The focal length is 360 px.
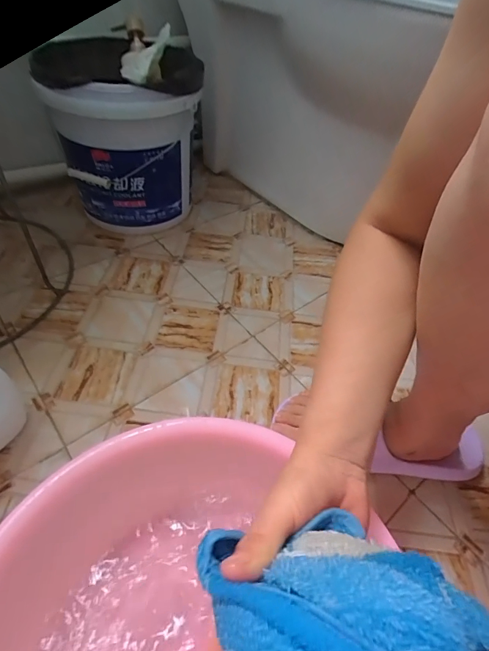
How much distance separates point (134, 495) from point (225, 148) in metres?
0.916

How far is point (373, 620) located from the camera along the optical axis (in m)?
0.143

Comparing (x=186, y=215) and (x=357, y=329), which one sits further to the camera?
(x=186, y=215)

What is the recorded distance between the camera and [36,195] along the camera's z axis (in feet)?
2.431

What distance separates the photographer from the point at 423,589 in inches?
6.13

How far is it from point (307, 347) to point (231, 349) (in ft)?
0.396

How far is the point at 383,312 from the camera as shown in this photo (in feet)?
0.949

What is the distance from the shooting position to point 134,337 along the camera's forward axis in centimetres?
54.9

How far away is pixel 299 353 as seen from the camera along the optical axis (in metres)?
0.558

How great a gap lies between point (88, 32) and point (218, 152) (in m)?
0.407

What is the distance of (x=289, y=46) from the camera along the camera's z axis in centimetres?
71.7

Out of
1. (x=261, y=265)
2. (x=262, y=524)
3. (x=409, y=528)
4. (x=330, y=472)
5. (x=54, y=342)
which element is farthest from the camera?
(x=261, y=265)

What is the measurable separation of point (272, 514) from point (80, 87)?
0.565 m

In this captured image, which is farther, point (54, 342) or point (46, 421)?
point (54, 342)

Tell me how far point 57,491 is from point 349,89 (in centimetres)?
107.2

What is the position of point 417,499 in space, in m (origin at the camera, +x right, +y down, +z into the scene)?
(0.207, 0.208, 0.428)

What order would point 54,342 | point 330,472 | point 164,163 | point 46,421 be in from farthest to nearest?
point 164,163
point 54,342
point 46,421
point 330,472

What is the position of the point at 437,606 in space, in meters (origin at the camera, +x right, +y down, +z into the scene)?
(0.082, 0.119, 0.151)

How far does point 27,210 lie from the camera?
0.715 meters

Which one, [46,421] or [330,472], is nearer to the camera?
[330,472]

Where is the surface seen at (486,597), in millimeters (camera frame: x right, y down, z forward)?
(250, 281, 369)

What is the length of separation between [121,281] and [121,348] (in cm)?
14.4

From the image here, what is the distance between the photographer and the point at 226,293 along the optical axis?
2.047 feet
